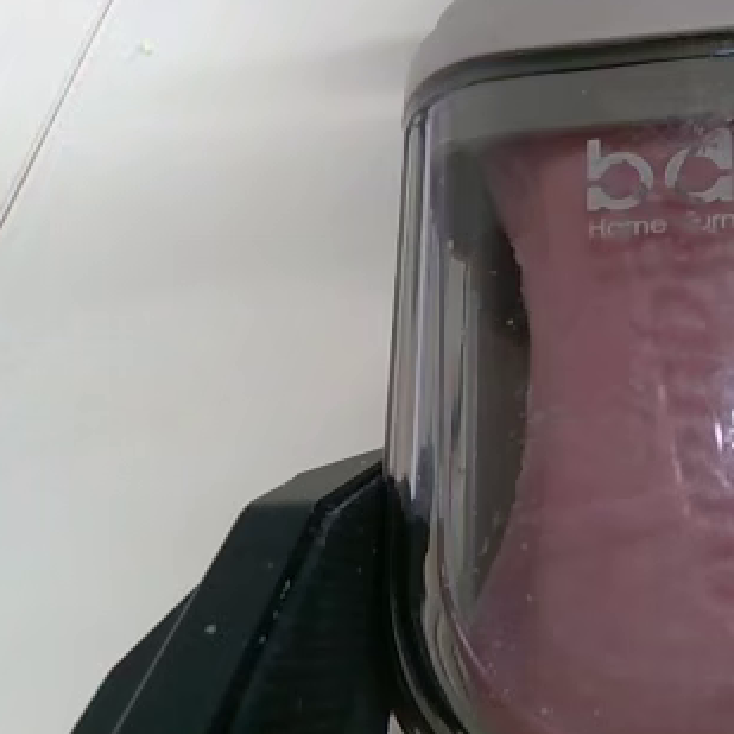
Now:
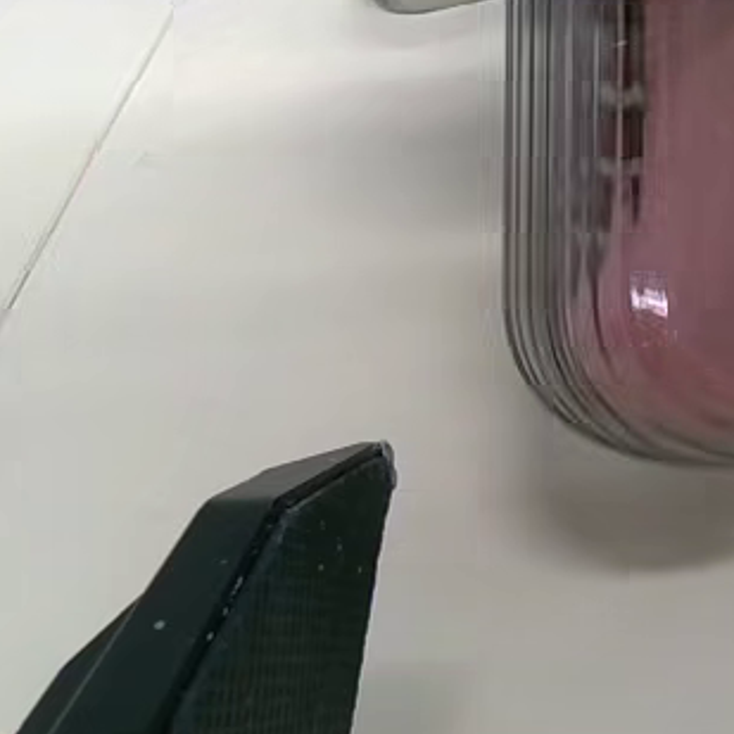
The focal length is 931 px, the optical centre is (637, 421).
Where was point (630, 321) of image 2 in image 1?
moved
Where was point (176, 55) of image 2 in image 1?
out of view
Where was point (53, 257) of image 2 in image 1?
[41, 167]
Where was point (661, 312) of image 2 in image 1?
moved
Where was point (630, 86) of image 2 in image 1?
moved
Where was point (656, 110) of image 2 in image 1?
moved
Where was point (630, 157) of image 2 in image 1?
moved
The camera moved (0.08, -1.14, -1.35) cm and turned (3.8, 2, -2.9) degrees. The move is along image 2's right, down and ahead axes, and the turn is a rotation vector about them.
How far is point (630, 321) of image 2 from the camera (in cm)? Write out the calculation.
Match in image 1: it moved, so can't triangulate
Depth by eye ≈ 12.3 cm
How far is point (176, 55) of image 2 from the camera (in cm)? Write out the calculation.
Match in image 1: out of view, so can't triangulate
Depth by eye ≈ 26.7 cm
